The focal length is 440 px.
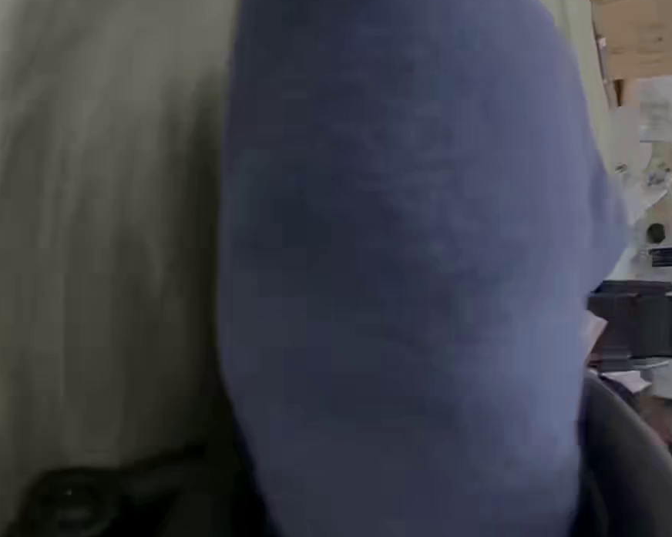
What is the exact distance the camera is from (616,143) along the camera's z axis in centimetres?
73.2

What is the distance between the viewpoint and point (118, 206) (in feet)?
0.206

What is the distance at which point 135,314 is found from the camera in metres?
0.067

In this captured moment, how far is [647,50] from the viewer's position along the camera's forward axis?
0.738 metres

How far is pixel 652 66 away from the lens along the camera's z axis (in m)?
0.814

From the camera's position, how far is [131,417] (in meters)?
0.067
